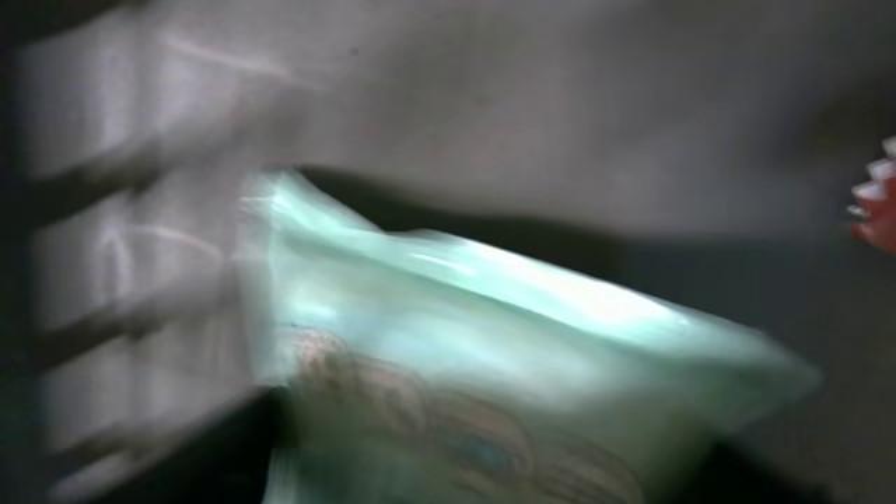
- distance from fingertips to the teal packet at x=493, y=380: 0.8 in
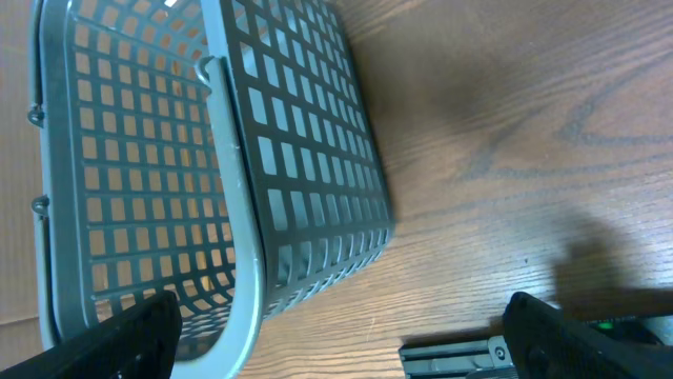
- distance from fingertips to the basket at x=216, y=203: 14.3 in
